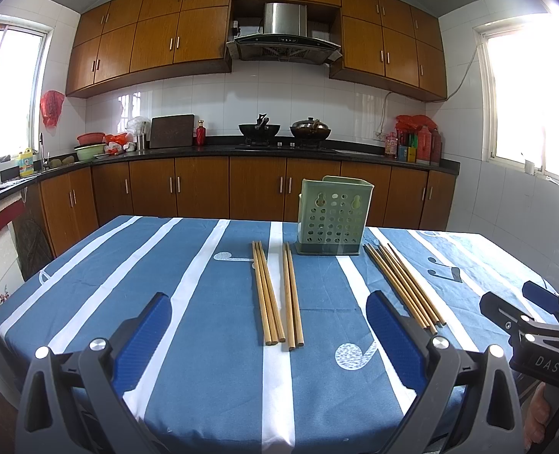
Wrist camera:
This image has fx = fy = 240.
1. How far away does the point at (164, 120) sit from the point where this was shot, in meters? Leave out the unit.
1.780
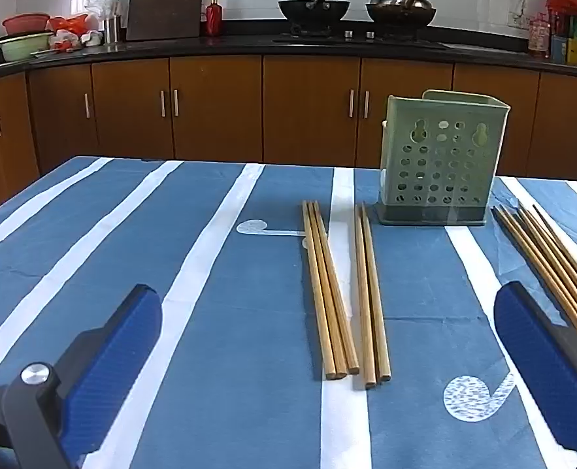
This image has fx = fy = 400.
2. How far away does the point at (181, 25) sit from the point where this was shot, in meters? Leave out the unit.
1.817
